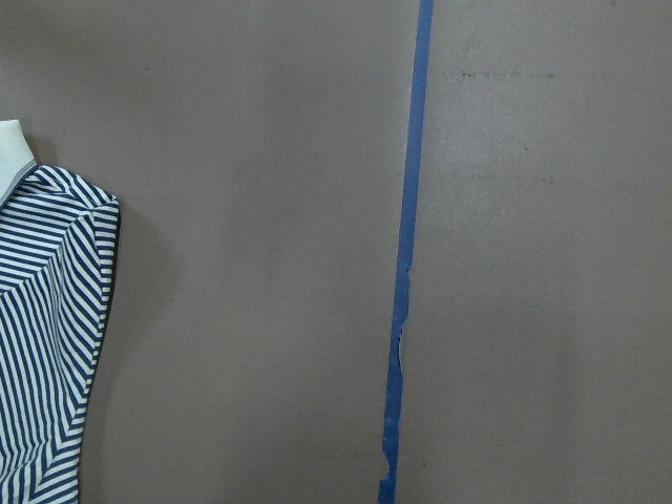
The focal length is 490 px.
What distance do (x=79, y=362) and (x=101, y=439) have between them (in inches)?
2.09

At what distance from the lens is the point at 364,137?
0.350 metres

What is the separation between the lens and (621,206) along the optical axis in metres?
0.315

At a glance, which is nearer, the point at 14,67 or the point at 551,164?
the point at 551,164

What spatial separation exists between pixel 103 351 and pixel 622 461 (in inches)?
13.27

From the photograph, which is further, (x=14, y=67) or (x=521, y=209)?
(x=14, y=67)

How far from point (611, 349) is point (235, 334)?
0.779 ft

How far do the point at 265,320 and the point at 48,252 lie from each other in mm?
172

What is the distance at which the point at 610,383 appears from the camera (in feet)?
0.954

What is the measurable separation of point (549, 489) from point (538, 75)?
10.70 inches

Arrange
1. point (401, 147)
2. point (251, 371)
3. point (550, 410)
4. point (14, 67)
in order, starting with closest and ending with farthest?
1. point (550, 410)
2. point (251, 371)
3. point (401, 147)
4. point (14, 67)

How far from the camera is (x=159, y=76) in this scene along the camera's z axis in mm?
384

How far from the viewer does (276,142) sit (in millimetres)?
357

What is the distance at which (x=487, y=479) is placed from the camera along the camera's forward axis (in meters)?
0.286

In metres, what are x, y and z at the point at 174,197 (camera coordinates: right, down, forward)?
(-0.120, -0.039, 0.358)

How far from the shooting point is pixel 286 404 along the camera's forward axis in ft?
1.021

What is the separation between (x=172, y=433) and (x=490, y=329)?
21.6cm

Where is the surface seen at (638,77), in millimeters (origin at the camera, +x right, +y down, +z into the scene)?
(209, -120, 335)

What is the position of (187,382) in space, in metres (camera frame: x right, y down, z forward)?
(-0.100, 0.088, 0.323)

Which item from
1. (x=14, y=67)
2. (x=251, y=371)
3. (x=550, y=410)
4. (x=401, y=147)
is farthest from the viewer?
(x=14, y=67)

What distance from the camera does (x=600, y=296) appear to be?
0.303 metres

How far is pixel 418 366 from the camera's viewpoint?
30.7 centimetres

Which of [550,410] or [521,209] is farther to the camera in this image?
[521,209]
